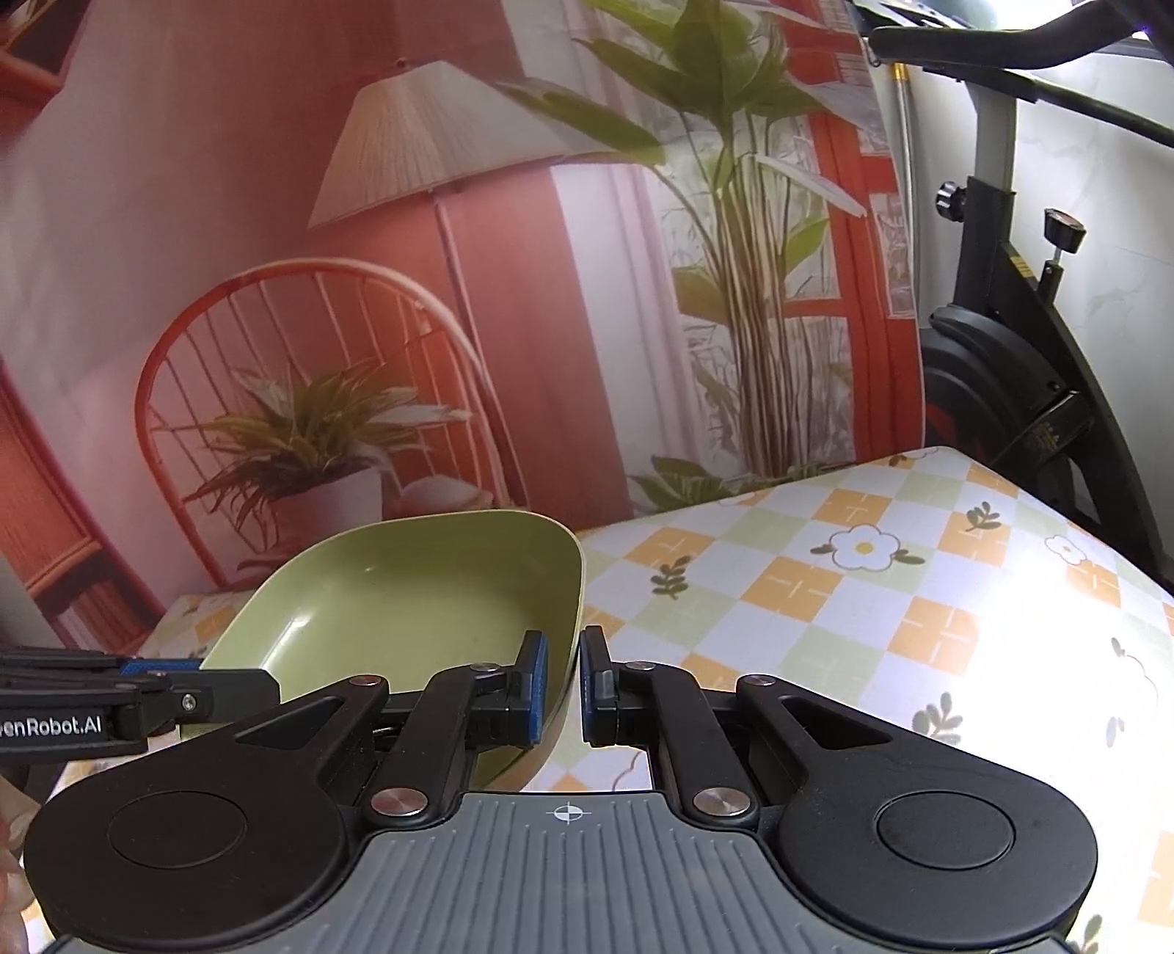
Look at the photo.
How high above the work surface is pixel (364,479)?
Its height is 6.2 centimeters.
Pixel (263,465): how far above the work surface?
Its height is 12.2 centimeters.
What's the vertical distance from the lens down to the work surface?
It's 27.1 centimeters up.
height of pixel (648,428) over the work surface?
It's 2.6 centimeters up.
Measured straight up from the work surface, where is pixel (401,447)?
It's 8.5 centimeters up.
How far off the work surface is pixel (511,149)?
Its height is 35.0 centimeters.
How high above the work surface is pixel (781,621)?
Its height is 0.0 centimeters.
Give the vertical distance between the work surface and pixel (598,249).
Its height is 22.9 centimeters.
